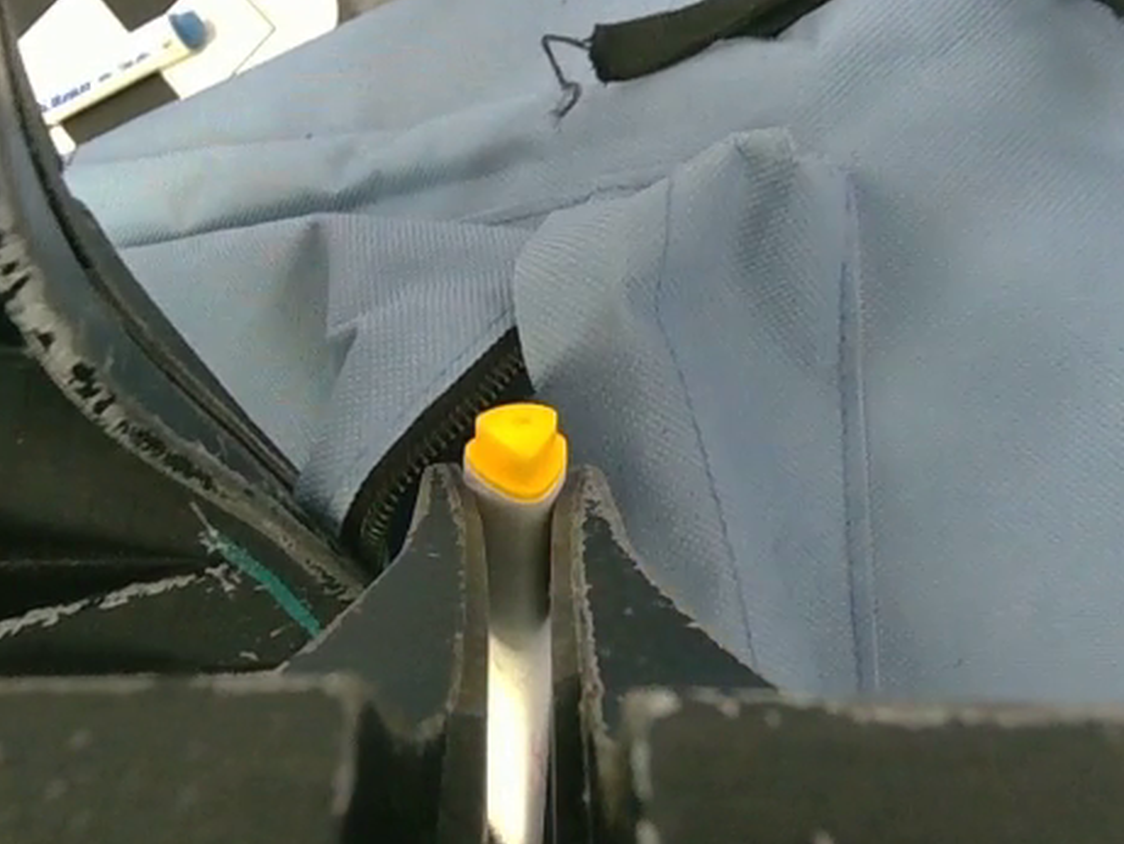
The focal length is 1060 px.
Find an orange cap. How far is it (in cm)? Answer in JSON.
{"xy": [515, 452], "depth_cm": 12.7}
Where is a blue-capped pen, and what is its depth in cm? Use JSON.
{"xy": [120, 59], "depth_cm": 34.1}
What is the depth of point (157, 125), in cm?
25.9
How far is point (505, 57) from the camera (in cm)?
23.3
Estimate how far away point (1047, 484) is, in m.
0.17
